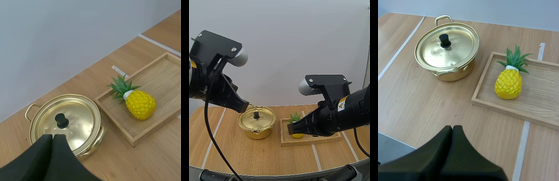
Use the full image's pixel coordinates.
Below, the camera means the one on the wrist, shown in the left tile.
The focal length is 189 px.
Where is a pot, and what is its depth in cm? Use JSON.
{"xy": [66, 121], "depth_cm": 42.0}
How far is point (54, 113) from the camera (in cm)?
46.3
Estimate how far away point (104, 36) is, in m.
0.603
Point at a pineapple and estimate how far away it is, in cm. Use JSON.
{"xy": [139, 103], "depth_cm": 41.4}
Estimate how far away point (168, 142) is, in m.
0.404
